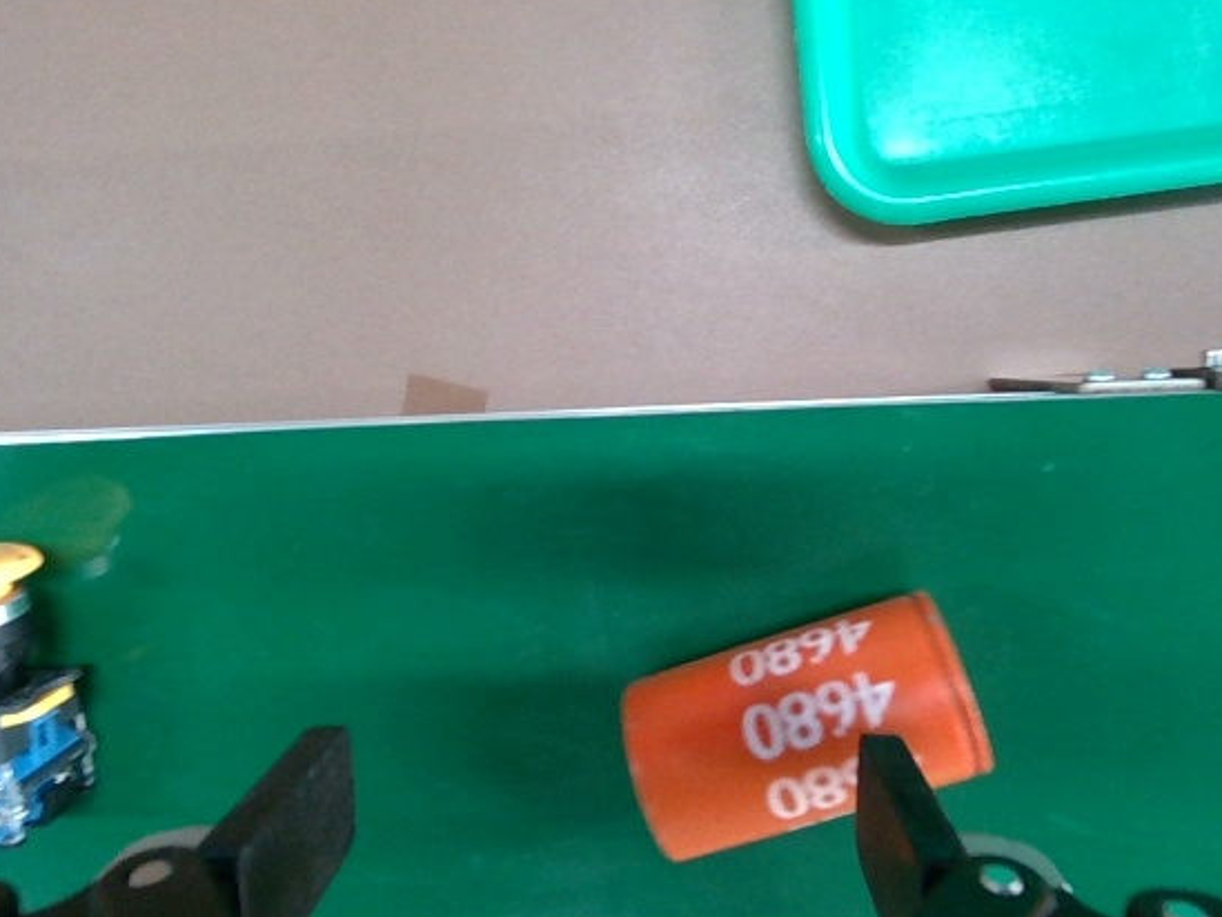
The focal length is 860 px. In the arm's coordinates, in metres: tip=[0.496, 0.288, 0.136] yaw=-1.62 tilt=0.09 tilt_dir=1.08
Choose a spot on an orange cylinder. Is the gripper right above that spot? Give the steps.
Orange cylinder: at (740, 737)
Spot straight below the gripper: (649, 641)
Offset right in the picture ≈ 0.025 m
Offset up in the picture ≈ -0.014 m
Picture right, in the arm's axes = (cos(yaw), sin(yaw)) = (cos(-1.62), sin(-1.62)) = (-0.049, -0.999)
Picture up, in the arm's axes = (-sin(yaw), cos(yaw)) = (0.999, -0.049)
Move = offset right × picture right + offset up × picture up = 0.025 × (-0.049, -0.999) + (-0.014) × (0.999, -0.049) = (-0.015, -0.024) m
New position = tip + move = (0.496, 0.288) + (-0.015, -0.024) = (0.481, 0.264) m
Distance to move = √((-0.015)² + (-0.024)²) = 0.028 m
Lined up (within 0.02 m)? 0.028 ≥ 0.02, so no
